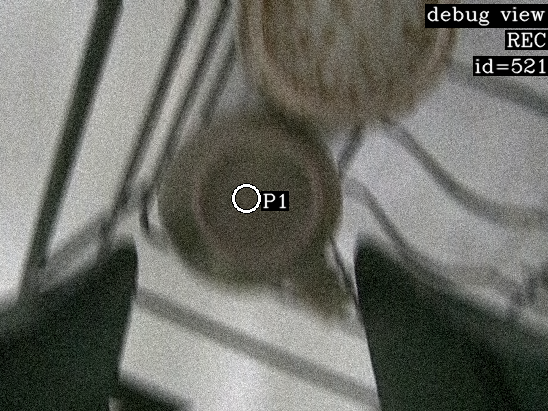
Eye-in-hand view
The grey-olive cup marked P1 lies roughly 0.016 m from the fingertips.
